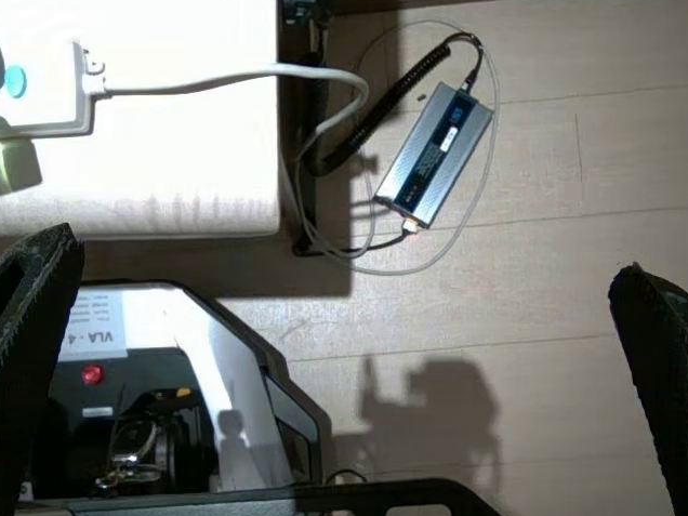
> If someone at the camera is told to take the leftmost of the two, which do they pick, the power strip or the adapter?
the power strip
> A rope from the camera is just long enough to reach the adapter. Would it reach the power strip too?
yes
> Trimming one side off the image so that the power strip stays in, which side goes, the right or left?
right
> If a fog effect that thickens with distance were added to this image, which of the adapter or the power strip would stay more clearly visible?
the power strip
